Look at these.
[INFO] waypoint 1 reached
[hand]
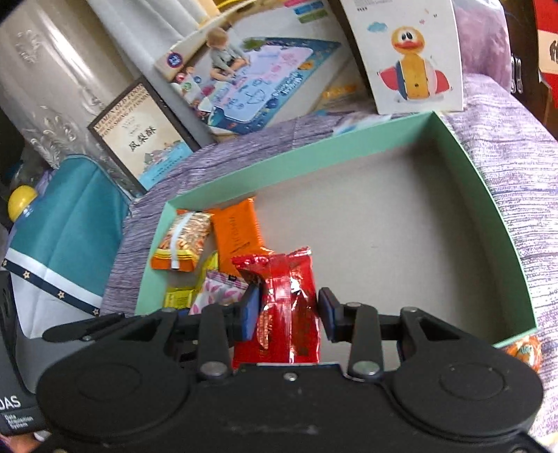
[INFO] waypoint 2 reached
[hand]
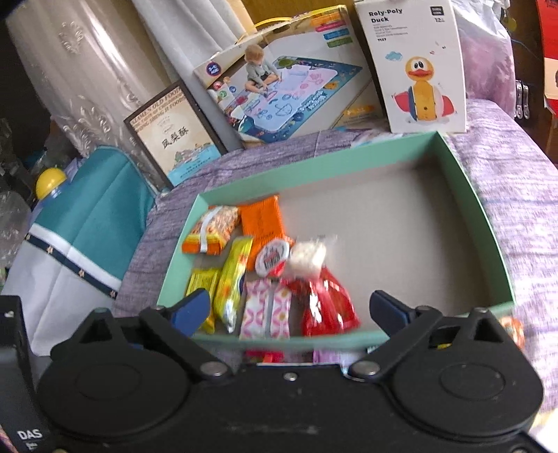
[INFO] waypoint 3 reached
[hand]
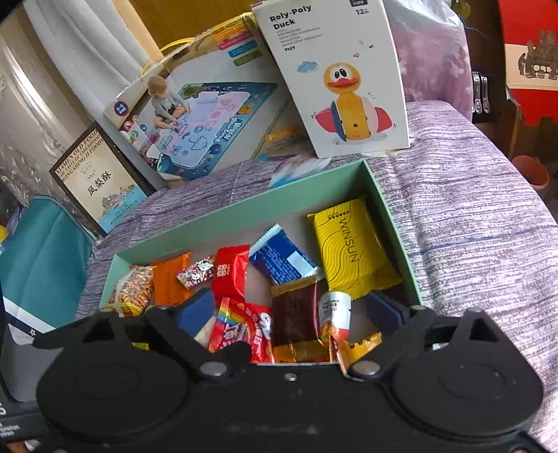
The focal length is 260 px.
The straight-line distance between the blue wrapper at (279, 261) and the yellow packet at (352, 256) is 3 inches.
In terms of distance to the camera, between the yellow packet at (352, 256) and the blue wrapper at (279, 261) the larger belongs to the blue wrapper.
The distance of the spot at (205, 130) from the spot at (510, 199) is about 18 inches.
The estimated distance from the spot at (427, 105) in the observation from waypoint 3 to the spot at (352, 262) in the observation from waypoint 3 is 13 inches.
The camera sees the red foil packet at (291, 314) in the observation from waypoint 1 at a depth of 5 inches.
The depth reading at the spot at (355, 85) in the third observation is 10 inches.
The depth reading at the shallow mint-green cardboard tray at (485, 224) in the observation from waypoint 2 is 7 inches.
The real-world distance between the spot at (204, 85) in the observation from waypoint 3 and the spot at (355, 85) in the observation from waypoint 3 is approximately 9 inches.
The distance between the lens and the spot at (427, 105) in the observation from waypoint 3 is 14 inches.
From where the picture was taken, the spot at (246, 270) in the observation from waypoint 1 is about 6 inches away.
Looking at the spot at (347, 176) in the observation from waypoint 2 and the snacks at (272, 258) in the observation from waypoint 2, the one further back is the spot at (347, 176) in the observation from waypoint 2.
